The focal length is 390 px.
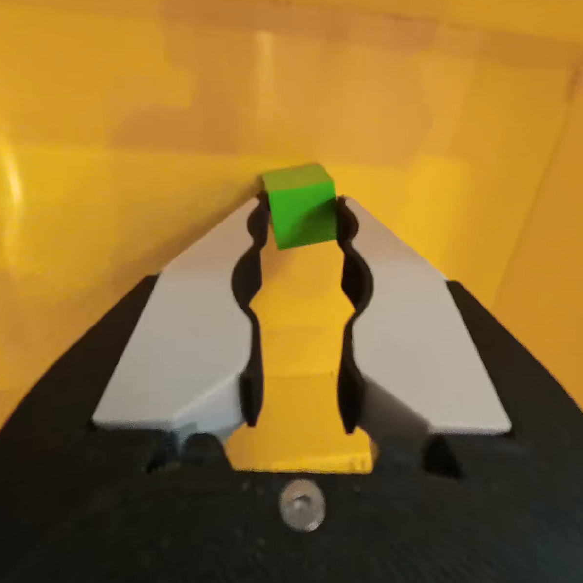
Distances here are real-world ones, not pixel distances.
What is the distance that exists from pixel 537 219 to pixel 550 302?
0.040m

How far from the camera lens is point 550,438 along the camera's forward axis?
6.4 centimetres

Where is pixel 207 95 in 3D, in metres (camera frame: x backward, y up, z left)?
(-0.141, 0.076, 0.032)

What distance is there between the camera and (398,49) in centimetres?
14.0

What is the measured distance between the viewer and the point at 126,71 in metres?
0.133

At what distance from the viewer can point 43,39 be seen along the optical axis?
4.89 inches

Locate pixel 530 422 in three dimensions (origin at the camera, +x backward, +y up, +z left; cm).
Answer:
(-6.6, -2.0, -3.9)

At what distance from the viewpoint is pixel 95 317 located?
19.4 centimetres

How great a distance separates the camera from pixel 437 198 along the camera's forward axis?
180 millimetres

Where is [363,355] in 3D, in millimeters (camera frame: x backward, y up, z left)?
(-77, -11, -14)

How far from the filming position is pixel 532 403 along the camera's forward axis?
0.225 ft

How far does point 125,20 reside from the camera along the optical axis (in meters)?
0.124

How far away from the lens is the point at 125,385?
73mm
